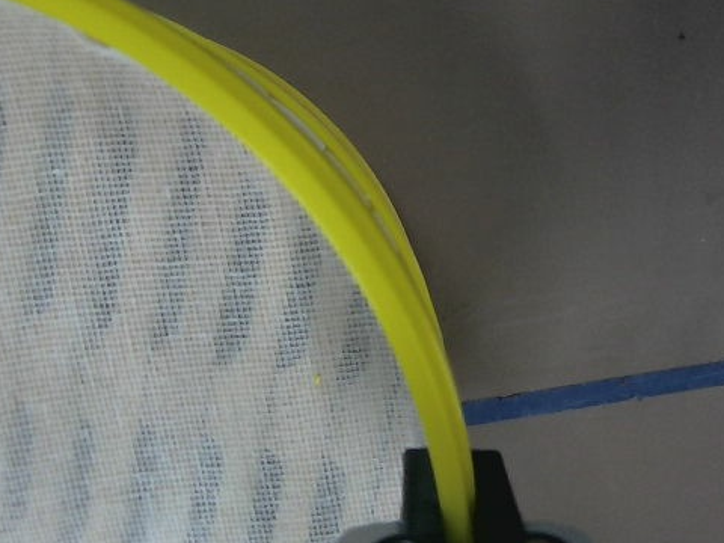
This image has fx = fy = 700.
So how far is the spot at pixel (371,65) from the spot at pixel (506,248)? [centimeters] Just the number.
8

How far is the spot at pixel (462,328) from me, looking through this camera? [centimeters] Just the number.
26

Which is nearer to the camera, would you say: the spot at pixel (506,248) or the spot at pixel (163,495)?
spot at pixel (163,495)

Estimate the camera's range to the spot at pixel (243,131). [centimeters] Just the number.
12

Along the viewing direction, how far away is the spot at pixel (371,65)? [centimeters] Just the number.
23

Find the depth of the spot at pixel (65,475). [centimeters] Just the number.
19

